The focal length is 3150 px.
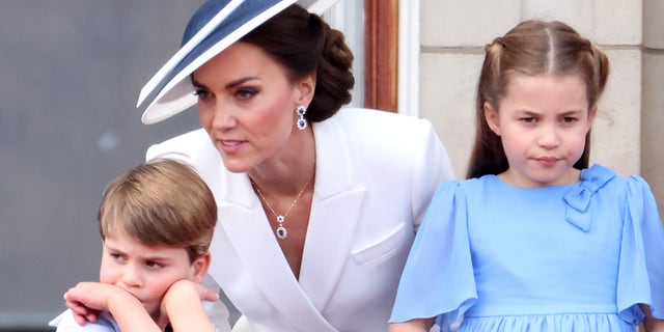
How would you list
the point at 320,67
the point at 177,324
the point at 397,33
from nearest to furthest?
the point at 177,324 → the point at 320,67 → the point at 397,33

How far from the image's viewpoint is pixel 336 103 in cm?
800

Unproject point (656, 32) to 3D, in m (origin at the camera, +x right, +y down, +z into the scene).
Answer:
(1.03, -0.42, 10.04)

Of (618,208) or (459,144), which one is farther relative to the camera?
(459,144)

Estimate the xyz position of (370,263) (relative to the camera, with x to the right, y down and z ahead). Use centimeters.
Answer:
(10, 25, 804)

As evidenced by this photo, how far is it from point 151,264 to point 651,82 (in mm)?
3696

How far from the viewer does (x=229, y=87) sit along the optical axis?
730cm

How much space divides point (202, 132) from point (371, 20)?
174 centimetres

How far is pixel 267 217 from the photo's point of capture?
26.3 feet

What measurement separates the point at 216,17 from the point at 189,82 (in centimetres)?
51

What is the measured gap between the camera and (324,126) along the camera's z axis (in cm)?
799

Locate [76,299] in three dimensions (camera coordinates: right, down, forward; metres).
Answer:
(-0.54, 0.28, 6.62)

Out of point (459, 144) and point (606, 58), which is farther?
point (459, 144)

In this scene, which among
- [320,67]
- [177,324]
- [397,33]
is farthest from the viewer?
[397,33]

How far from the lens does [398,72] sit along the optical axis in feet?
31.9

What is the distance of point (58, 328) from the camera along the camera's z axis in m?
6.65

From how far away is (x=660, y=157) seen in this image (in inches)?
399

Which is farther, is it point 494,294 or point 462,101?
point 462,101

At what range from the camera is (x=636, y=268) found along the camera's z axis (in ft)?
23.3

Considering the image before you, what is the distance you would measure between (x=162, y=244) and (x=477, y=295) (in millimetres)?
922

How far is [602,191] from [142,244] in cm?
127

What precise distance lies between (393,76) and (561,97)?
2713mm

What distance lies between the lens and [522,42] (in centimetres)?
737
